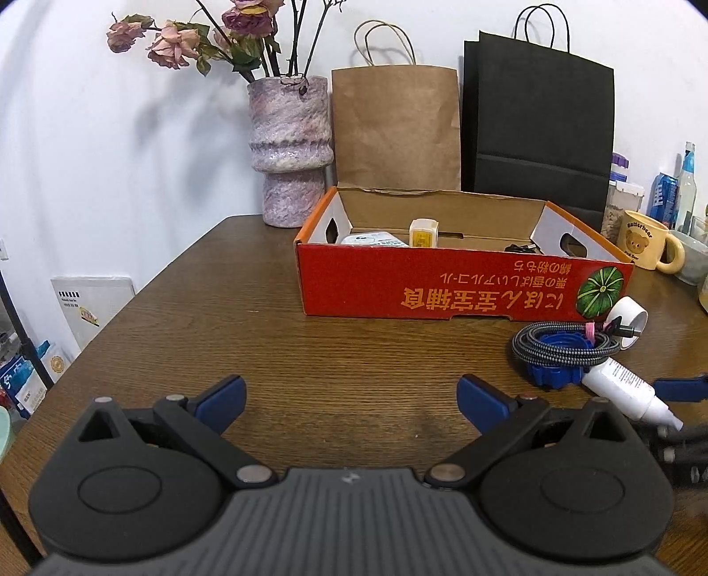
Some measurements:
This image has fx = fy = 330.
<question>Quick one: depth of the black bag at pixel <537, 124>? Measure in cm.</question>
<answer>Somewhere near 39.2 cm.</answer>
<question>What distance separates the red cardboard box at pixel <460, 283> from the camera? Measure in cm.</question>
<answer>Estimated at 26.3 cm.</answer>
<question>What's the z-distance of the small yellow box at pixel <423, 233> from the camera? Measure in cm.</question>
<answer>38.0 cm from the camera.</answer>
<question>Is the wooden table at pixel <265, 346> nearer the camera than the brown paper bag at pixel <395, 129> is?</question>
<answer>yep</answer>
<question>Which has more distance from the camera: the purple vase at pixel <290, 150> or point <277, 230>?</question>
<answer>I'd go with point <277, 230>.</answer>
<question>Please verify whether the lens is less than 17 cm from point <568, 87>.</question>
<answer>nope</answer>
